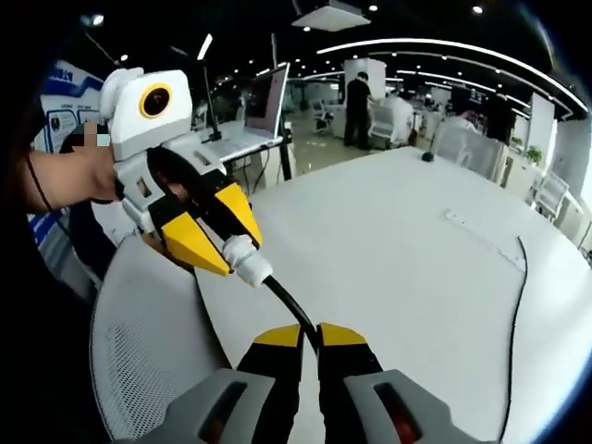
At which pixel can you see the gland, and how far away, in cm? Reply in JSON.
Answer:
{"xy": [246, 260], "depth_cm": 11.1}

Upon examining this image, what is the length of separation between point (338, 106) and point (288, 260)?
13.489 feet

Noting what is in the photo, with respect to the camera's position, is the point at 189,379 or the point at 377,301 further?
the point at 377,301

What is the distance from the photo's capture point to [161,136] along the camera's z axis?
0.116 meters

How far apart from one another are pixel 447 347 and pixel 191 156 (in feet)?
1.274

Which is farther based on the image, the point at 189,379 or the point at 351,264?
the point at 351,264

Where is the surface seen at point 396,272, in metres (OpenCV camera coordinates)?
(0.166, 0.076, 0.320)

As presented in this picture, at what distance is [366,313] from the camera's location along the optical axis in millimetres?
267

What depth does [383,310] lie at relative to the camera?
26.6 cm

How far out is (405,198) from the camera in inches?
20.19

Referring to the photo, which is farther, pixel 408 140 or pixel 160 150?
pixel 408 140

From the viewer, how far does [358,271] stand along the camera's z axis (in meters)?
0.332

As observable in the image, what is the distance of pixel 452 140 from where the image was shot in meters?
0.862

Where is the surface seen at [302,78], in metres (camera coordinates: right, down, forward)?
(-0.049, -4.287, 4.324)

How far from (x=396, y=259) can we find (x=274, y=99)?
0.550 metres

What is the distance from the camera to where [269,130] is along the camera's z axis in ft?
1.796

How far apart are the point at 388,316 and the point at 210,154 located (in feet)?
1.001

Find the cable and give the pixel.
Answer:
(289,304)

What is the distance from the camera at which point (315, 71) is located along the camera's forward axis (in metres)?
4.292
